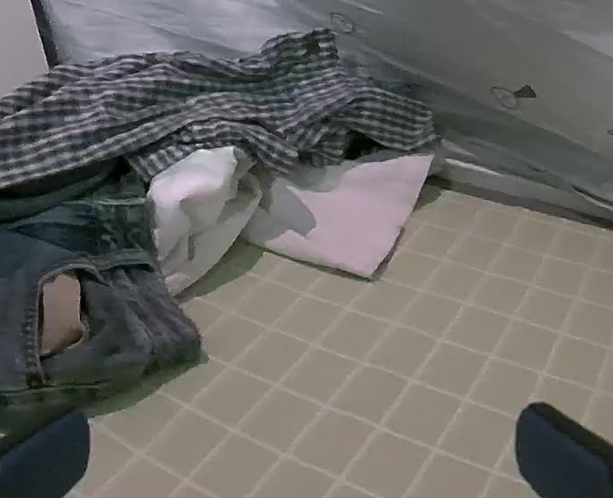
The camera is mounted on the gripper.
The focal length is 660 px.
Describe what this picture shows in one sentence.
A pile of clothing, including a checked garment, blue denim and white fabric, lies on a beige gridded surface next to a sheet of grey translucent material, with two dark gripper tips at the bottom corners.
Distance from the point at (293,72) to the green gridded worktop at (473,341)? (Unit: m)
0.286 m
From this vantage point, how far off is the point at (55,109)? (Unit: m)
0.453 m
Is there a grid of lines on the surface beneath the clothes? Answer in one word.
Yes
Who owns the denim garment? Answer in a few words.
Can't tell from the photo.
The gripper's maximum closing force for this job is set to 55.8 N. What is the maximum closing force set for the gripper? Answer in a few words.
55.8 N
